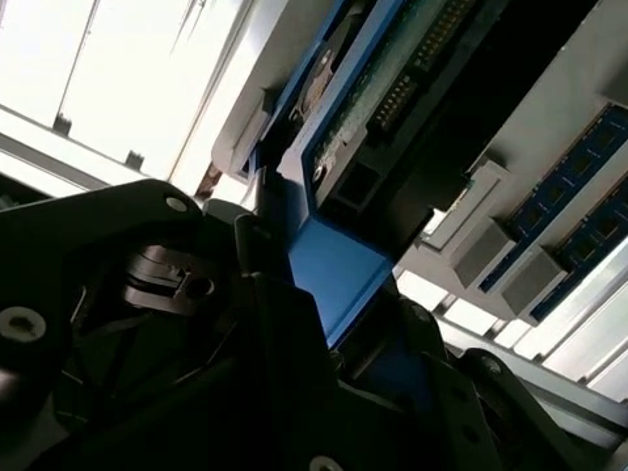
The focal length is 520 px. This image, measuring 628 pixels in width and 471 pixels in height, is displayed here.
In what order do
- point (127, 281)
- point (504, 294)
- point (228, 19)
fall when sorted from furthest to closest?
point (504, 294)
point (228, 19)
point (127, 281)

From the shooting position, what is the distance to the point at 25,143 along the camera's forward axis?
0.262m

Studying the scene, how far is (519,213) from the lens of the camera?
0.281 metres

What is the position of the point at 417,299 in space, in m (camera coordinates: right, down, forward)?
(0.062, 0.039, 0.318)

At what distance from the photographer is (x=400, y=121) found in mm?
113

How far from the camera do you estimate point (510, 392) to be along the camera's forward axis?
0.115 metres

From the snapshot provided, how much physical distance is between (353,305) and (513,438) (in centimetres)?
4.5

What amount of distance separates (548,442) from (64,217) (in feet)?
0.332

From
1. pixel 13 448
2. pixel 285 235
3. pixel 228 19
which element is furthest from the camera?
pixel 228 19

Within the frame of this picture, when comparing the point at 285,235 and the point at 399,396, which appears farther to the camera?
the point at 285,235

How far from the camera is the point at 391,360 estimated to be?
0.115m

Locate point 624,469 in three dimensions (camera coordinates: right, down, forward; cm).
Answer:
(20.9, 15.7, 35.7)

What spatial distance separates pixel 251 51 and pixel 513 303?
0.639ft

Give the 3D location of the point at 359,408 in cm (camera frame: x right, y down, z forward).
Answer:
(0.8, 2.9, 8.6)

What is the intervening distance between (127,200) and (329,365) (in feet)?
0.172

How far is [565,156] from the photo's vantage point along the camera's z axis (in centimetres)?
27.1

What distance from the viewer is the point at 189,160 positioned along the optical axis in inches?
10.69

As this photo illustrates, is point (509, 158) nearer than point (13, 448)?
No

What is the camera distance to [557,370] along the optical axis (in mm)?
350

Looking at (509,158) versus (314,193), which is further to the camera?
(509,158)

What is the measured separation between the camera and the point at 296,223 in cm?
12.5

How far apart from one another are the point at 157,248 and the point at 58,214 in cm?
2.1
